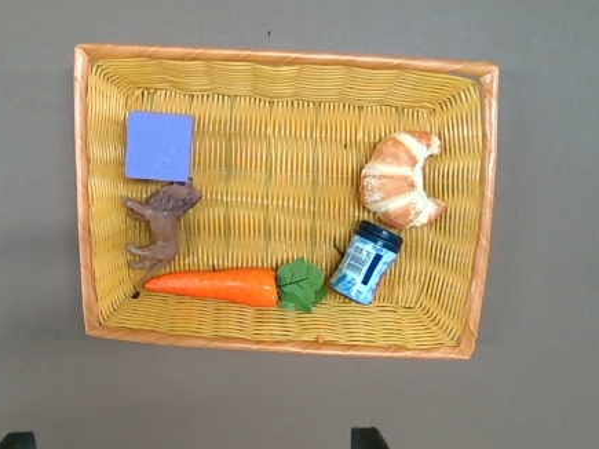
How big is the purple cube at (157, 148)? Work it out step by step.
Actual size ≈ 6.2 cm
Edge pixels: (155, 181), (161, 114)
Size in the image = √((161 − 155)² + (181 − 114)²) = 67 px
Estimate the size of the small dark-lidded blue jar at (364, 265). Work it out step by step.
Actual size ≈ 7.7 cm
Edge pixels: (349, 298), (383, 229)
Size in the image = √((383 − 349)² + (298 − 229)²) = 77 px
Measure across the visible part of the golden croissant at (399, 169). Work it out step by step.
Actual size ≈ 9.6 cm
Edge pixels: (398, 131), (403, 228)
Size in the image = √((403 − 398)² + (228 − 131)²) = 97 px
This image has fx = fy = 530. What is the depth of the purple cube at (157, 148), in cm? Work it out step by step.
Distance = focal length × actual size / size in the image = 530 × 6.2 / 67 = 49.0 cm
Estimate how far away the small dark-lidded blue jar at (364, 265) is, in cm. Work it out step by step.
Distance = focal length × actual size / size in the image = 530 × 7.7 / 77 = 53.0 cm
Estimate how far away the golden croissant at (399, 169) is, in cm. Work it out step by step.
Distance = focal length × actual size / size in the image = 530 × 9.6 / 97 = 52.5 cm
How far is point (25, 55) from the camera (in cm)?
55.2
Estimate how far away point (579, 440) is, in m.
0.602
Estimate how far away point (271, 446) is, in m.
0.612
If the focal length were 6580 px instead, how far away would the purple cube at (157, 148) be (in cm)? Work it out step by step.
Distance = focal length × actual size / size in the image = 6580 × 6.2 / 67 = 608.9 cm
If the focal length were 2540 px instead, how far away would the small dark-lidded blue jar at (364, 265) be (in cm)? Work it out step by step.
Distance = focal length × actual size / size in the image = 2540 × 7.7 / 77 = 254.0 cm
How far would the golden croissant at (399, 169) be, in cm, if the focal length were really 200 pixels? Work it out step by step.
Distance = focal length × actual size / size in the image = 200 × 9.6 / 97 = 19.8 cm
